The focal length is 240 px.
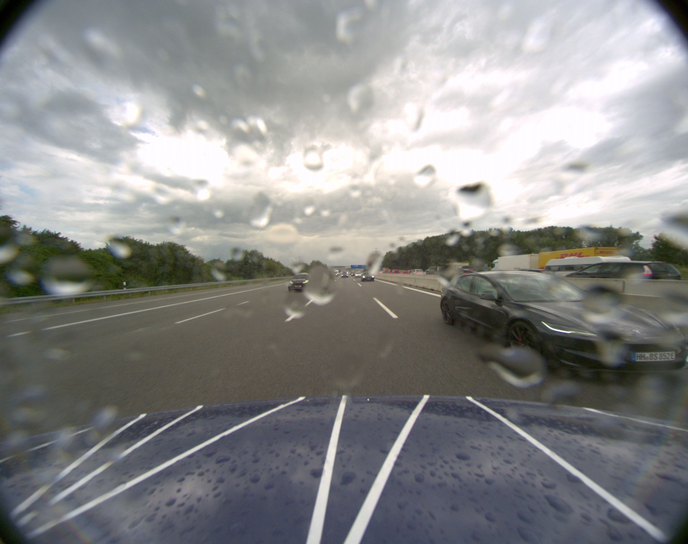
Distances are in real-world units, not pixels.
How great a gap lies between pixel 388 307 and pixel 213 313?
789 cm

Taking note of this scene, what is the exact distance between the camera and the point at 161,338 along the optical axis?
6.65 meters

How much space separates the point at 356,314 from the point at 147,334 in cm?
664

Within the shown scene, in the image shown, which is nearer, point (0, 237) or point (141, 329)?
point (141, 329)

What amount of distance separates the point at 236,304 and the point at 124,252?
108 ft

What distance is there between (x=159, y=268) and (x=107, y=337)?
3498 cm

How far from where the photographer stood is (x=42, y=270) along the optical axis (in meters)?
21.7

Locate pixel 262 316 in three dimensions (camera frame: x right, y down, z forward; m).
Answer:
(-3.25, 1.64, 9.52)

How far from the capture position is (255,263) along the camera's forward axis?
67.1 meters

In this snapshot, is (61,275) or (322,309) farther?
(61,275)

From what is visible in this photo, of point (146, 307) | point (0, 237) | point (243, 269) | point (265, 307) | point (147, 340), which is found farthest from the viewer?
point (243, 269)

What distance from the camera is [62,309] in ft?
45.5

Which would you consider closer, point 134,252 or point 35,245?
point 35,245

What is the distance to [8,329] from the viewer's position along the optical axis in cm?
854

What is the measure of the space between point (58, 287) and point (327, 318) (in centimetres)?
3048

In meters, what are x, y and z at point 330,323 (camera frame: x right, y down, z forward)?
(-0.47, 1.57, 7.86)

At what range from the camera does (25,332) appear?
26.0ft

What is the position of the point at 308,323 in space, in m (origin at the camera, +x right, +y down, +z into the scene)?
(-1.22, 1.60, 7.91)

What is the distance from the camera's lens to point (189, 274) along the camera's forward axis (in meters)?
42.0

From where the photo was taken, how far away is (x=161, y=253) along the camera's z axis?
3650 centimetres

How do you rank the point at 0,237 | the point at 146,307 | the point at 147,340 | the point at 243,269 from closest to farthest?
the point at 147,340 < the point at 146,307 < the point at 0,237 < the point at 243,269

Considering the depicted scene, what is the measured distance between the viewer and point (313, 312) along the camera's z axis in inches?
399

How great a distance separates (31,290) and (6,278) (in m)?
1.76
